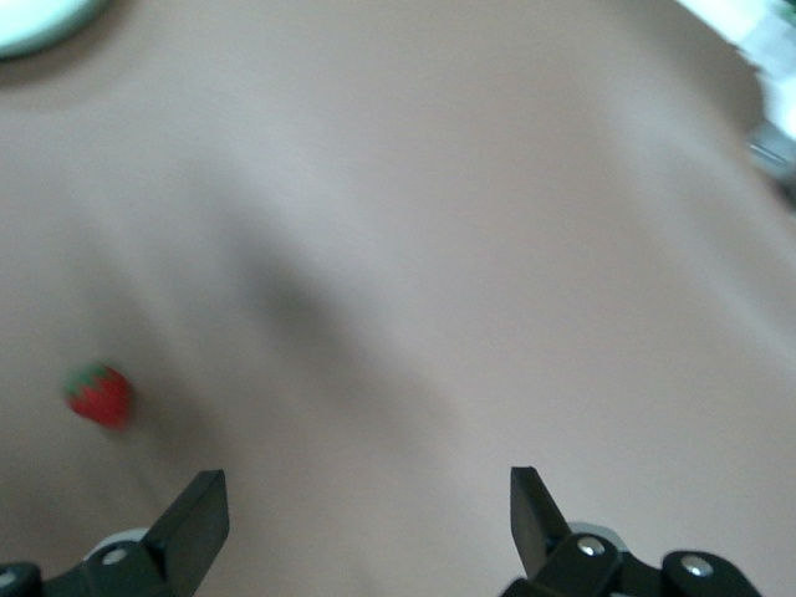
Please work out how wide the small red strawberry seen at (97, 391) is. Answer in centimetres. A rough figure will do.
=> 4
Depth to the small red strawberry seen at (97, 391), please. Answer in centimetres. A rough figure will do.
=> 28
